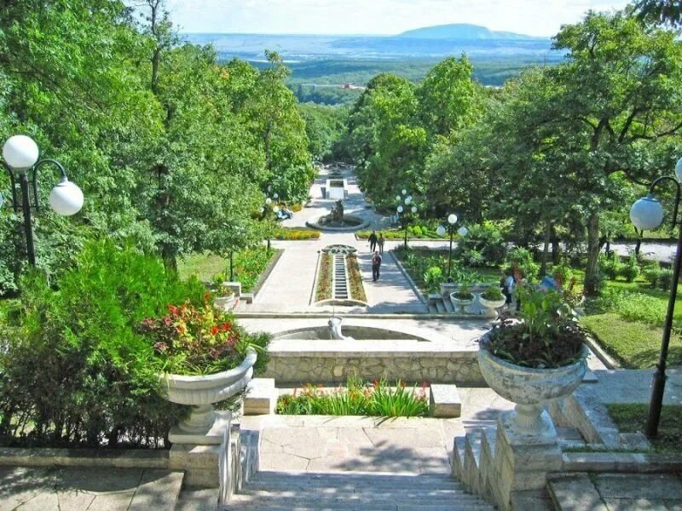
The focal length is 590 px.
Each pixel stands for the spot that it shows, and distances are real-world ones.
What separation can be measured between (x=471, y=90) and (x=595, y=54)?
15485 millimetres

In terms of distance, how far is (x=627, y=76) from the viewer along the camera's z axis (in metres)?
15.3

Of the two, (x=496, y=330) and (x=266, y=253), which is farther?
(x=266, y=253)

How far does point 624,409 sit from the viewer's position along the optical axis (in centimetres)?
673

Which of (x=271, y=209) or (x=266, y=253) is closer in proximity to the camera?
(x=266, y=253)

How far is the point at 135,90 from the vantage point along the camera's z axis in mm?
13352

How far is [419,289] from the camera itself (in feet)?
64.5

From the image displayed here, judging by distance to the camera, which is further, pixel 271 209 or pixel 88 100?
pixel 271 209

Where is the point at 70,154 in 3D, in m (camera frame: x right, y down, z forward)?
(-5.14, -1.92, 11.11)

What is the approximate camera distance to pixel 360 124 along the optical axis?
58125mm

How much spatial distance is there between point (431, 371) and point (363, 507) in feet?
15.5

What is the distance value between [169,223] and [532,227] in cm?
1107

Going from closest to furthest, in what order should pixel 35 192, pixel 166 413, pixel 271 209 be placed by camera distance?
pixel 166 413 → pixel 35 192 → pixel 271 209

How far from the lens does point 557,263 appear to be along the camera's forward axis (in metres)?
23.2

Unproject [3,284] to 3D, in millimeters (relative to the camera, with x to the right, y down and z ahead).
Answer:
(-5949, 519, 10328)

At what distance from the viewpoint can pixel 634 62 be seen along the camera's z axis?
1529 cm

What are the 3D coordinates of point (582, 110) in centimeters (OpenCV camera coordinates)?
(615, -370, 1489)

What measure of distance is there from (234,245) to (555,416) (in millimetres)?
11549

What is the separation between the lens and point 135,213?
13.5 m

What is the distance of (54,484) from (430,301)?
14040 millimetres

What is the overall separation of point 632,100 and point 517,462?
44.8 ft

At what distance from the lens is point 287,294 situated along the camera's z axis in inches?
758

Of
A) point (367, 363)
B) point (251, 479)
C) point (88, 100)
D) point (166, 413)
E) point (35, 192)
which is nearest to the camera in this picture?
point (166, 413)
